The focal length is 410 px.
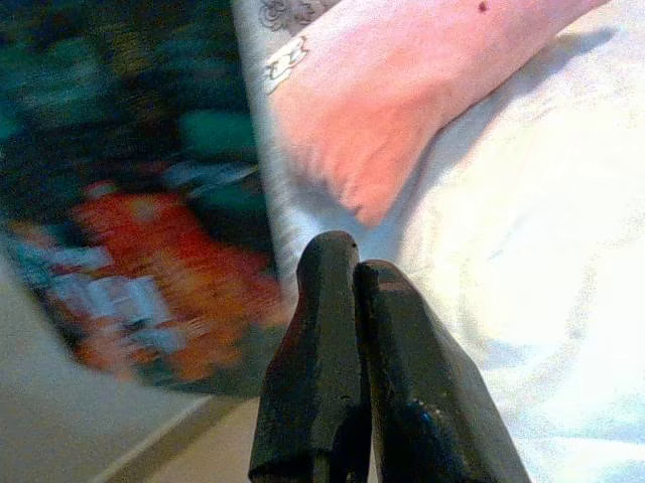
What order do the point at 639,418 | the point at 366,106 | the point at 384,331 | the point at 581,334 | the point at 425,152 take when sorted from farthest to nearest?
the point at 425,152 → the point at 366,106 → the point at 581,334 → the point at 639,418 → the point at 384,331

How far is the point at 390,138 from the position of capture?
0.35 m

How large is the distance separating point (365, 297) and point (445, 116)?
34.5cm

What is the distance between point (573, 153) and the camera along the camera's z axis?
34.4 centimetres

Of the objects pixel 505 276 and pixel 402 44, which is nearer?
pixel 505 276

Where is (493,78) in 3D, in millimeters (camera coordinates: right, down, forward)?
(169, -155, 398)

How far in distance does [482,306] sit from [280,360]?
0.25 meters

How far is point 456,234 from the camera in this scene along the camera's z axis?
331 mm

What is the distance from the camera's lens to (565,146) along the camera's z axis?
355mm

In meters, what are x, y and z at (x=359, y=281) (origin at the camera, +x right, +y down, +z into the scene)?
(0.008, 0.009, 0.085)

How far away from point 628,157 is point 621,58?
0.590 ft

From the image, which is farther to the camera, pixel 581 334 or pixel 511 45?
pixel 511 45

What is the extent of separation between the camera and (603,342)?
23.2 cm

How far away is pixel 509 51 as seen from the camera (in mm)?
393

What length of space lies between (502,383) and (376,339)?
0.22 metres

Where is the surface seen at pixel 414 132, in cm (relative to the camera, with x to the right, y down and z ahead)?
(8.0, -9.0, 35.0)

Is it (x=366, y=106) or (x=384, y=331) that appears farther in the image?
(x=366, y=106)

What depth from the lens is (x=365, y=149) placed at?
0.35 metres

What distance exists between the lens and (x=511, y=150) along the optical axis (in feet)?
1.24

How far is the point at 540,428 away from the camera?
0.730 ft

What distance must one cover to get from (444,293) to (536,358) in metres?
0.08

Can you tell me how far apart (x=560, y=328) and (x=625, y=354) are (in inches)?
1.31

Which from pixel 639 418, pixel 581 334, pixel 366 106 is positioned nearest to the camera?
pixel 639 418
